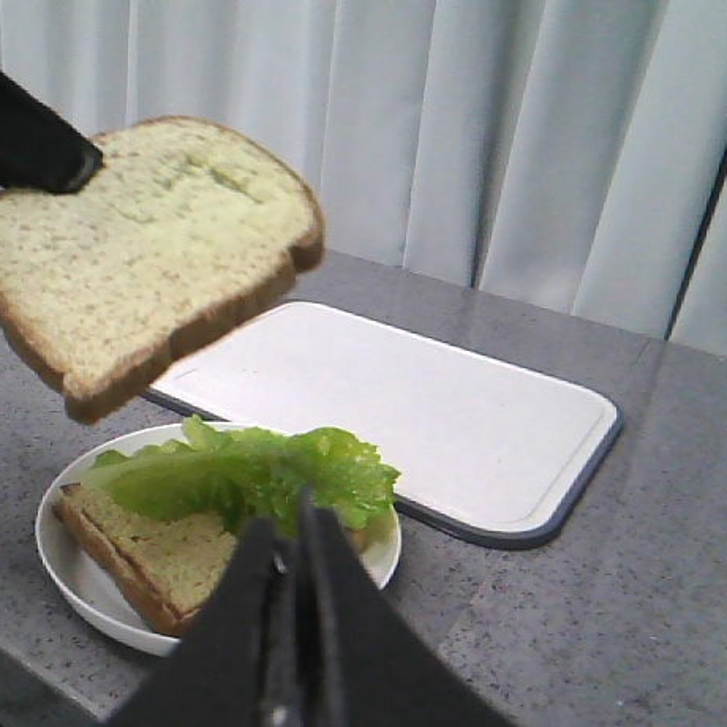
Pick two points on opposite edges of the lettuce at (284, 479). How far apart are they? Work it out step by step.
Actual span ~ 15.7 cm
Edges: (93, 464), (392, 489)
Span in the image = sqrt((392 - 93)**2 + (489 - 464)**2) = 300 px
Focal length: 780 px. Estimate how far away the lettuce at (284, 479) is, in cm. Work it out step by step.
Depth = focal length * actual span / span in the image = 780 * 15.7 / 300 = 40.8 cm
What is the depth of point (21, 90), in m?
0.30
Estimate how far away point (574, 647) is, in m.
0.37
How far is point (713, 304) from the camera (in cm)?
72.1
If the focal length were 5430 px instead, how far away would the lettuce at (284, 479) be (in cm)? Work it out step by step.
Depth = focal length * actual span / span in the image = 5430 * 15.7 / 300 = 284.2 cm
